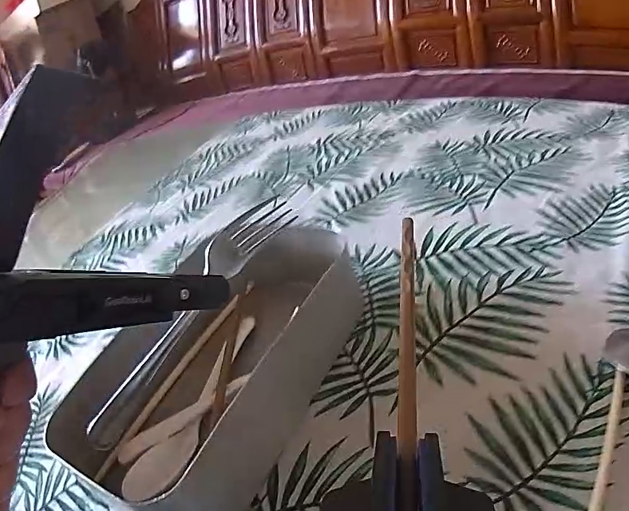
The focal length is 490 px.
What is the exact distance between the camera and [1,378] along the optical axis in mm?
158

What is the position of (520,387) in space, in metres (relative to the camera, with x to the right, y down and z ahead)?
(0.108, 0.069, 0.236)

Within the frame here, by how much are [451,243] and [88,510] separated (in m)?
0.316

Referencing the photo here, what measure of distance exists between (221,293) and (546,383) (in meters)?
0.184

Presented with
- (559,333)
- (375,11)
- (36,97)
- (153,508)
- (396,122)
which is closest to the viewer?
(36,97)

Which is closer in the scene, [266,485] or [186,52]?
[266,485]

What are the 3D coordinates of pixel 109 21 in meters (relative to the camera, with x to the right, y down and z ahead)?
(-0.933, -1.040, 1.866)

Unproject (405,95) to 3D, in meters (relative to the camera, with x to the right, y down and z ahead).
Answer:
(0.193, -0.369, 1.069)

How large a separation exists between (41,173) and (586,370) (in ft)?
0.895

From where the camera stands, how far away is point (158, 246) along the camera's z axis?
512 mm

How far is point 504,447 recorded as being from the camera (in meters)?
0.210

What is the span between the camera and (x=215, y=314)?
359 millimetres

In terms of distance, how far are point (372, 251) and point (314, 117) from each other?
15.42 inches

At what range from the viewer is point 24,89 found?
5.96 inches

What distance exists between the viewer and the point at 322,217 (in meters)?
0.450

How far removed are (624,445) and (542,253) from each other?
0.163 metres

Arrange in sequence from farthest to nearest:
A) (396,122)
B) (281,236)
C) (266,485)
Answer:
1. (396,122)
2. (281,236)
3. (266,485)

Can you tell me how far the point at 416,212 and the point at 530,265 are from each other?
12.3 cm

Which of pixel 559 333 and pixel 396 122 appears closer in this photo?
pixel 559 333

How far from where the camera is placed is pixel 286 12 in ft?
4.694

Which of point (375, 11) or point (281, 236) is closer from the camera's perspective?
point (281, 236)

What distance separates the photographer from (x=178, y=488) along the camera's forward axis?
18.6 centimetres

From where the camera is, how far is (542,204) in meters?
0.372
